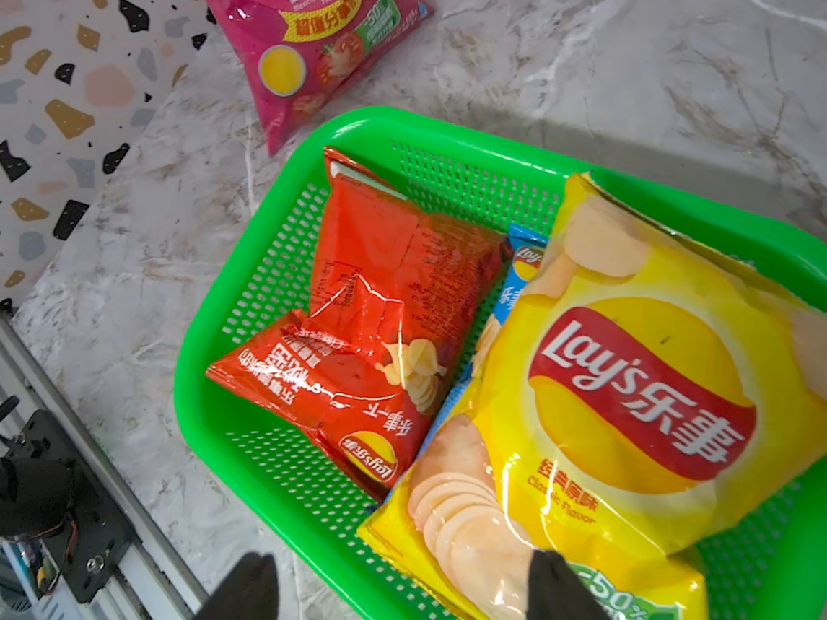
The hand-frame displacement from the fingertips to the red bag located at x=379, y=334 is 0.7 inches to the left, 3.1 inches down and 8.7 inches forward.
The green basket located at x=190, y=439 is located 10.9 inches from the end effector's fingertips.
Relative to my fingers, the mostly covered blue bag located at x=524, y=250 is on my right.
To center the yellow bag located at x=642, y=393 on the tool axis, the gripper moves 3.7 inches to the right and 1.1 inches down.
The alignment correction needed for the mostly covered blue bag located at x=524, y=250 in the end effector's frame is 3.1 inches to the right and 1.2 inches down.
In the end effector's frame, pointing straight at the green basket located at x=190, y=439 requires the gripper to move down.
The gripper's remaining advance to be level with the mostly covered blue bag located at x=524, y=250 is 9.5 inches.
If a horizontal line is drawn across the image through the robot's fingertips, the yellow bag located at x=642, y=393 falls above it.
